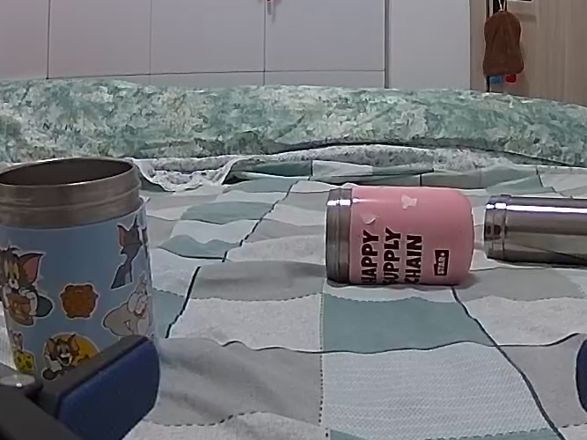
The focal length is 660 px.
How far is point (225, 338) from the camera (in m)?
0.377
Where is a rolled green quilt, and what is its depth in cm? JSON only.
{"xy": [241, 120], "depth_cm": 117.9}
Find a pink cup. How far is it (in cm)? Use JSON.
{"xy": [399, 234], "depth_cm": 50.1}
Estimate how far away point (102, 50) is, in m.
2.275
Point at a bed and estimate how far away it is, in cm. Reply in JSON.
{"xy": [417, 375], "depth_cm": 32.5}
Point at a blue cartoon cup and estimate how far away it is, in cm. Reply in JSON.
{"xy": [69, 265], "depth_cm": 27.2}
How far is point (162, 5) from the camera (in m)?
2.262
